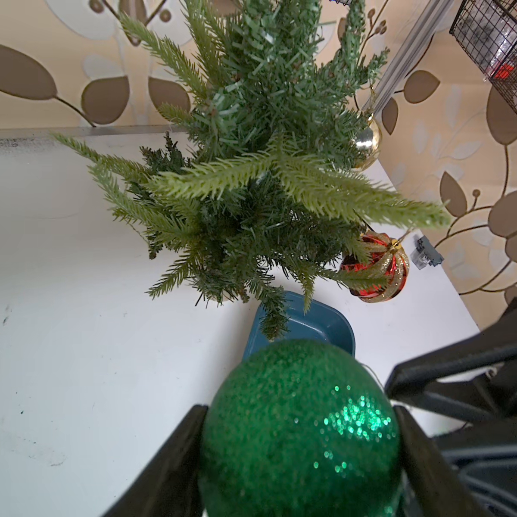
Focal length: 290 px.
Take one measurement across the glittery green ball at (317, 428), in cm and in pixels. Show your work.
Real span ≈ 5.1 cm
Edges: (203, 428), (399, 428)
Span in pixels = 399 − 203 = 196 px
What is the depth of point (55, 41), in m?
0.403
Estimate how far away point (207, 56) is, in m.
0.211
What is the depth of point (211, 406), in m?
0.078
